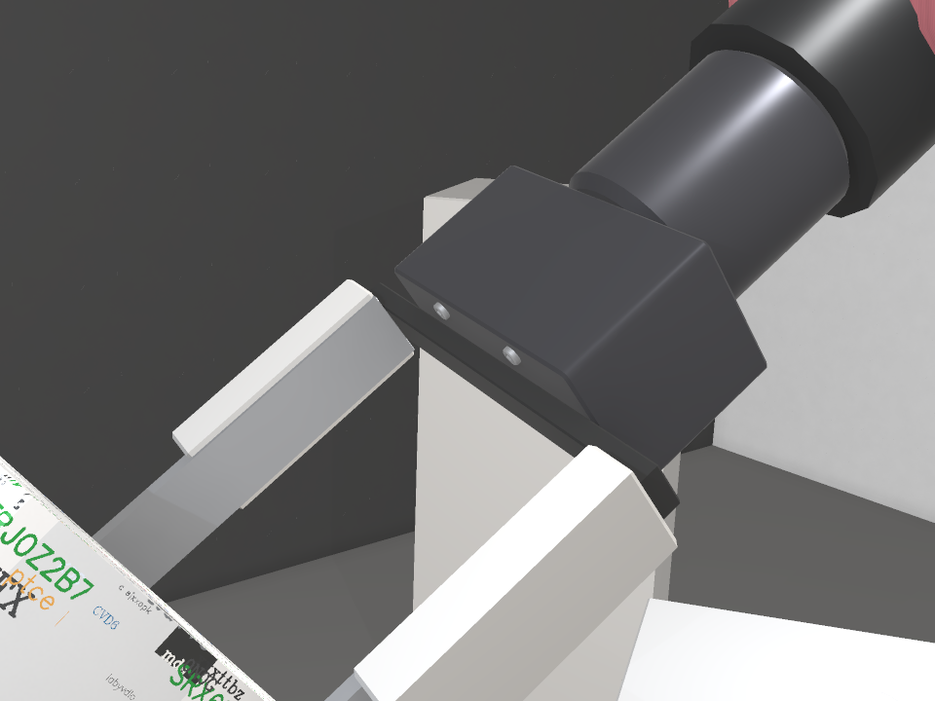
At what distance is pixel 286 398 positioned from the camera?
33.2cm

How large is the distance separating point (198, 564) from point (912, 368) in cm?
223.6

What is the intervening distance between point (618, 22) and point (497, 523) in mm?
1849

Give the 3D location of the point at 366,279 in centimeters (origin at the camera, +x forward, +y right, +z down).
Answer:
(320.1, -27.2, -19.0)

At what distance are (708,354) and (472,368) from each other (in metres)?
0.059

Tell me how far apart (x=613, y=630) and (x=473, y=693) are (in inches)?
86.73

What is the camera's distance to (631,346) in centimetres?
26.2

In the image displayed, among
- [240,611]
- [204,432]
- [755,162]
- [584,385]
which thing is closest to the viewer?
[584,385]

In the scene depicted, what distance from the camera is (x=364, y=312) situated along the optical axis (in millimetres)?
335

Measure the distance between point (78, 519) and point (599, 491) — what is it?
2.770m

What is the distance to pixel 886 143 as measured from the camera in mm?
296

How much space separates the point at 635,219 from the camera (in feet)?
0.926

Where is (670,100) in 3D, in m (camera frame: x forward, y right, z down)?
(0.303, 0.052, -0.064)

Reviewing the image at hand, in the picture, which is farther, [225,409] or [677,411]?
[225,409]

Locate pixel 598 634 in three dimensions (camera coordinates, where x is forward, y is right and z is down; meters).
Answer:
(2.376, 0.262, 0.568)

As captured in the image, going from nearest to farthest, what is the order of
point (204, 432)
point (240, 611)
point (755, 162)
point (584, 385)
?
point (584, 385), point (755, 162), point (204, 432), point (240, 611)

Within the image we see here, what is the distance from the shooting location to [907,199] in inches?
143.39

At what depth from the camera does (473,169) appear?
132.11 inches

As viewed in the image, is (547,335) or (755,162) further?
(755,162)

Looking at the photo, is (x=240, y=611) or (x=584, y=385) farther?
(x=240, y=611)

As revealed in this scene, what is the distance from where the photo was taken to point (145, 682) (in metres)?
0.225

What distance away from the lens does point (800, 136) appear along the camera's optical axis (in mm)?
291

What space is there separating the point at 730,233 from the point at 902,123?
53 millimetres
